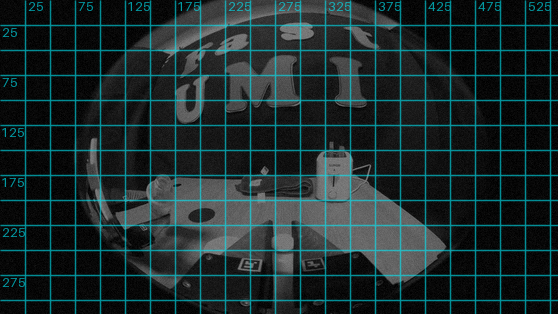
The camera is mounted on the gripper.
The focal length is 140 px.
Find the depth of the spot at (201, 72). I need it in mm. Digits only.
553

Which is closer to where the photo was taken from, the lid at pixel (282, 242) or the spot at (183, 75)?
lid at pixel (282, 242)

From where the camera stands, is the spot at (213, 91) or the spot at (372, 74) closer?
spot at (372, 74)

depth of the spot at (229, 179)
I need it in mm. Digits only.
737

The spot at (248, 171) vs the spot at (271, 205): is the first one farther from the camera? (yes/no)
yes

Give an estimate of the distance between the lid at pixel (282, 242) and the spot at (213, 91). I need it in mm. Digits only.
770

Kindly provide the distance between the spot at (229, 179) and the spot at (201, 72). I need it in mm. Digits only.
741

